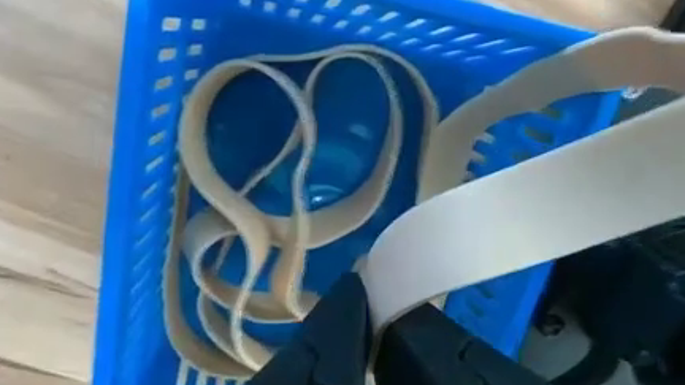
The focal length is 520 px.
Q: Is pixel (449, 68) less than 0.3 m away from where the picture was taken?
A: yes
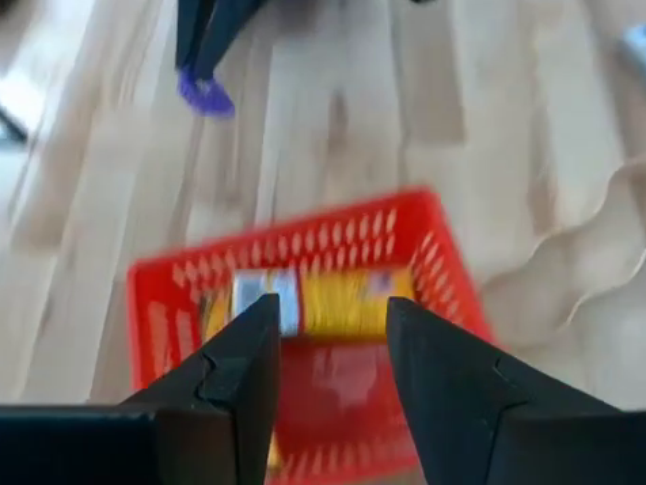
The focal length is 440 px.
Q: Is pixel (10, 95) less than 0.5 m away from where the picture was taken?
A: yes
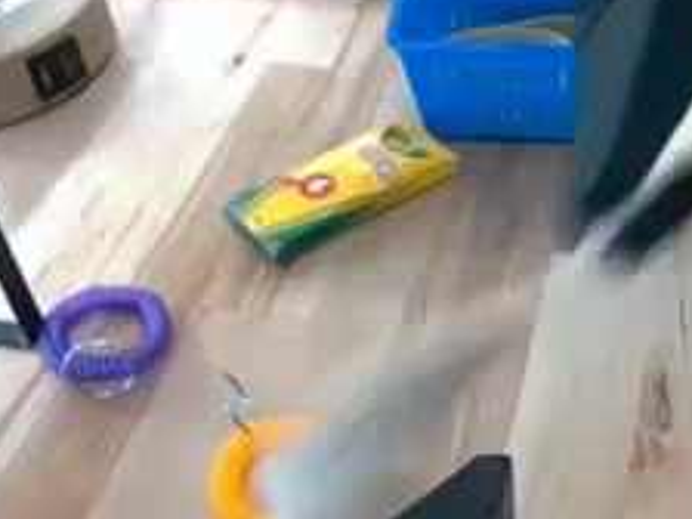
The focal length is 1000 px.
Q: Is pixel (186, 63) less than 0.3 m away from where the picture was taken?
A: no
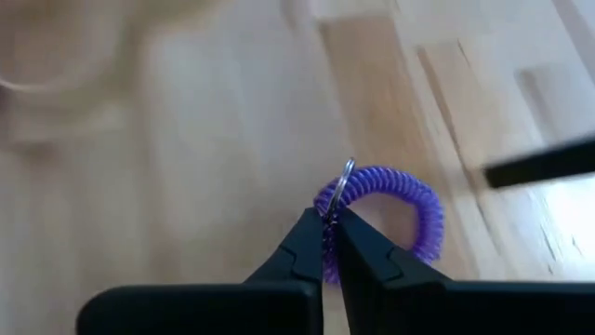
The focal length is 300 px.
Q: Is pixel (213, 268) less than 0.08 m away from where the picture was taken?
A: no
